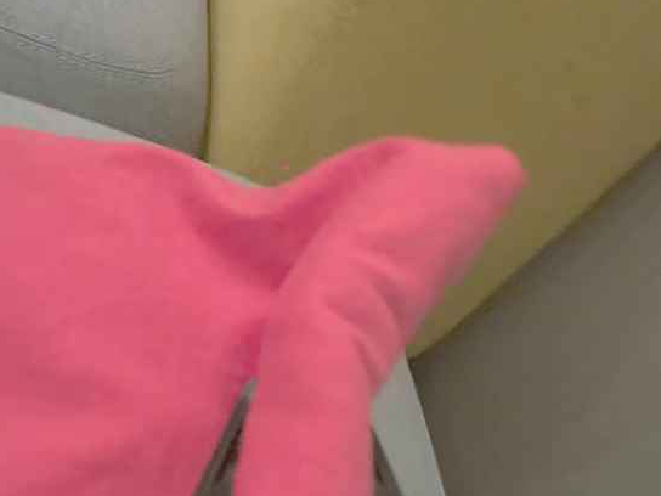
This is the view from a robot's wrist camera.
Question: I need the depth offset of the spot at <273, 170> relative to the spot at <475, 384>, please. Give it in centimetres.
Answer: -13.8 centimetres

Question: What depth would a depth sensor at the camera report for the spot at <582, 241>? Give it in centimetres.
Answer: 54.5 centimetres

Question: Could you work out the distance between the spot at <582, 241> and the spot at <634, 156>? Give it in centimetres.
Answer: 9.0 centimetres

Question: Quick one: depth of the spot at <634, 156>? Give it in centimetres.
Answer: 48.2 centimetres

